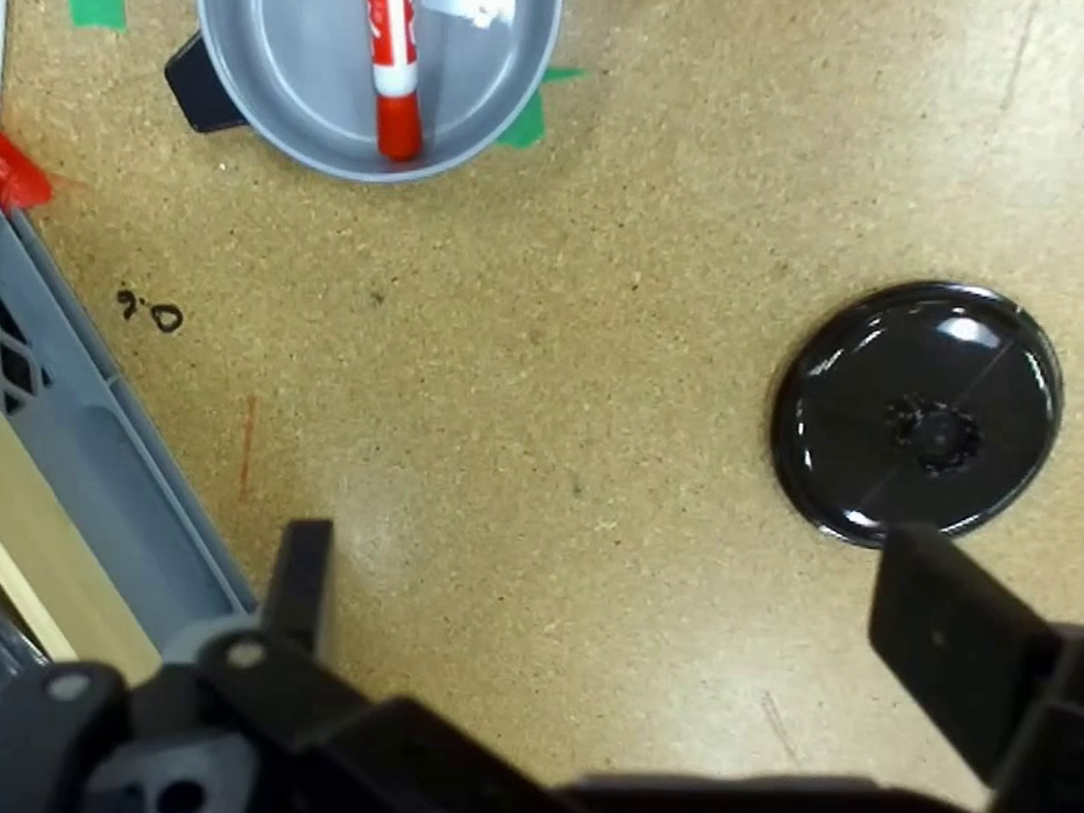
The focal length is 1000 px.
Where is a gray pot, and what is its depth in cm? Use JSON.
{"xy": [296, 57], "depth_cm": 40.7}
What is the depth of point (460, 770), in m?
0.089
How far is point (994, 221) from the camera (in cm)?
41.2
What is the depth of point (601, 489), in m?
0.461
